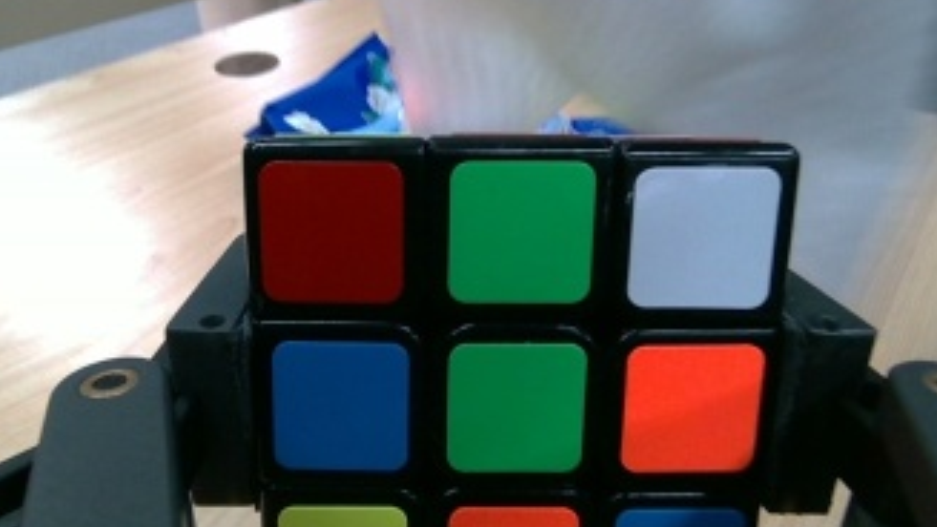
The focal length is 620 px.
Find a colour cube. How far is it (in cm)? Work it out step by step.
Position in the image: (517, 385)
Opposite edges: (250, 368), (777, 368)
Apparent size = 777 − 250 = 527 px
True size ≈ 6.2 cm
Distance = focal length × true size / apparent size = 620 × 6.2 / 527 = 7.3 cm
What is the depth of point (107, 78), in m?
0.461
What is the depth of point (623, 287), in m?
0.071
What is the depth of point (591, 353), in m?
0.073
